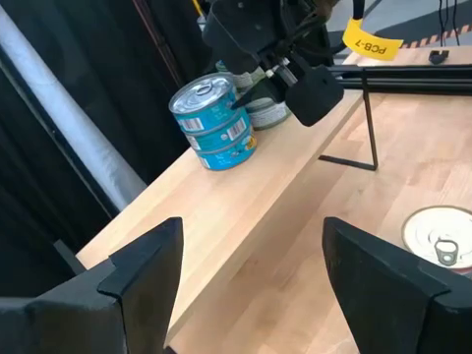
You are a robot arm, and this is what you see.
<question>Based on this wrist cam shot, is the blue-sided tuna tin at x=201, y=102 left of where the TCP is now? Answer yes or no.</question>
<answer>Yes.</answer>
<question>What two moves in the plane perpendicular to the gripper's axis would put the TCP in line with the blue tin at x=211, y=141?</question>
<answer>Left 2.1 cm; down 3.2 cm.</answer>
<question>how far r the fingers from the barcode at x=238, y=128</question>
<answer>29.2 cm.</answer>
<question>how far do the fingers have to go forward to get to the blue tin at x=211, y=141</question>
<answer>28.2 cm.</answer>
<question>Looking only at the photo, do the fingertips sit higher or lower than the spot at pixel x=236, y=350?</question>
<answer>Higher.</answer>
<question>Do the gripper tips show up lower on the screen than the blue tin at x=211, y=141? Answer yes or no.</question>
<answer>Yes.</answer>
